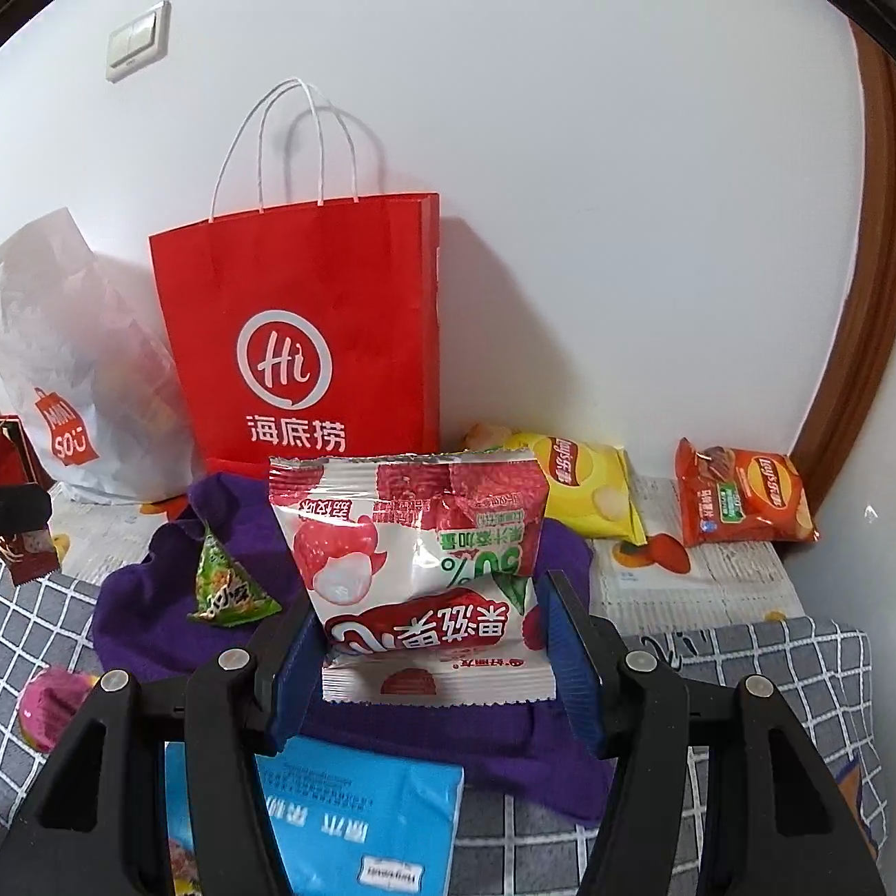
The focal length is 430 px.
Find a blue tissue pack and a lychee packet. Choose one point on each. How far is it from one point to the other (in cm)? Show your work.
Blue tissue pack: at (362, 822), depth ≈ 13.9 cm
Lychee packet: at (415, 552), depth ≈ 8.5 cm
Difference in the image plane ≈ 14.3 cm
Depth difference = 13.9 - 8.5 = 5.4 cm
Distance = √(difference in the image plane² + depth difference²) = √(14.3² + 5.4²) = 15.3 cm
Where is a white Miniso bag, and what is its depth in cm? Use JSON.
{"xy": [94, 387], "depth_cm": 28.7}
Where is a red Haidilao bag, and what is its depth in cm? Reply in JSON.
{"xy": [300, 316], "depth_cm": 27.7}
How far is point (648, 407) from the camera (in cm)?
40.7
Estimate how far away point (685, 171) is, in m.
0.26
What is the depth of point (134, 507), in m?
0.38
